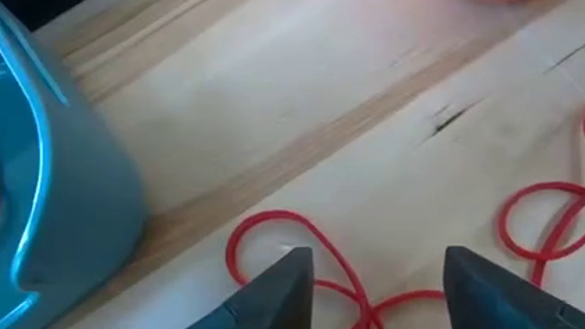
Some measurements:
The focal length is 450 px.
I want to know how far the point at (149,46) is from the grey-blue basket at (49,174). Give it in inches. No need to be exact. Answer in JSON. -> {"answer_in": 3}
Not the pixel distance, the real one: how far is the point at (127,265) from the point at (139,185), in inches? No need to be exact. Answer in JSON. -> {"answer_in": 1}
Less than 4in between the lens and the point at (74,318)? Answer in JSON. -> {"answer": false}
